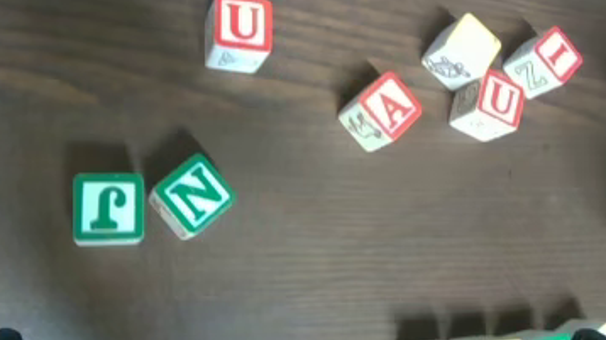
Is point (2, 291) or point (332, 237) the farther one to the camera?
point (332, 237)

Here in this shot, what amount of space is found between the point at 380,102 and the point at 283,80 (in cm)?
5.8

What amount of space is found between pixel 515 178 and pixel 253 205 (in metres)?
0.18

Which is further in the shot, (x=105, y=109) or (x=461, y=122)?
(x=461, y=122)

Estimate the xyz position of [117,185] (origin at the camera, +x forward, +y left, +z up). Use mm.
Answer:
(249, 85, -7)

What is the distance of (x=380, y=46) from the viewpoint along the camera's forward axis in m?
0.35

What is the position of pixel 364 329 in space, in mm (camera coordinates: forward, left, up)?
(309, -34, -89)

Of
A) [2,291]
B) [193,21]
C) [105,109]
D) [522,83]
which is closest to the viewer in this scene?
[2,291]

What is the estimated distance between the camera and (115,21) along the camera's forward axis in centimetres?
29.5

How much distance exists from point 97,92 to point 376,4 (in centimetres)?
18.3

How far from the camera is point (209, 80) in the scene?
0.31 m

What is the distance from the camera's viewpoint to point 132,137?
0.28 meters

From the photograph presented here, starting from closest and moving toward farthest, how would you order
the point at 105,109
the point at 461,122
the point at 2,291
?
the point at 2,291 < the point at 105,109 < the point at 461,122

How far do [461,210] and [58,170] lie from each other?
0.771ft

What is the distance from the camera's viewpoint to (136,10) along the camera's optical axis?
29.9cm

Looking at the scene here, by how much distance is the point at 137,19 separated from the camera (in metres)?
0.30

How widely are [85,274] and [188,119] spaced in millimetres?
96

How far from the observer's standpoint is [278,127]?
315mm

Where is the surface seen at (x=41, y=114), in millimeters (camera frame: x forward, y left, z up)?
(272, 131, 28)

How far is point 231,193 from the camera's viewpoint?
0.27m

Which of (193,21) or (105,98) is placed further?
(193,21)

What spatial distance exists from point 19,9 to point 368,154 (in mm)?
206

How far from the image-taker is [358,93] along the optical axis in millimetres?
337
